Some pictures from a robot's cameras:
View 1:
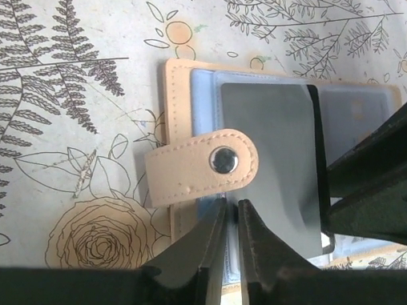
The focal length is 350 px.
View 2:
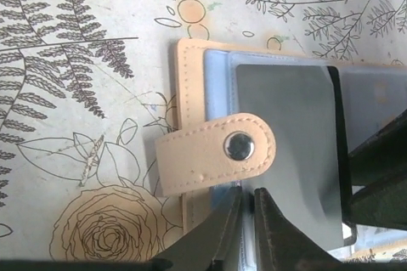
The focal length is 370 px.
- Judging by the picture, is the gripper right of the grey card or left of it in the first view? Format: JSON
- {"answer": "left"}
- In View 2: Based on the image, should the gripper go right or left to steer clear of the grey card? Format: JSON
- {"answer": "left"}
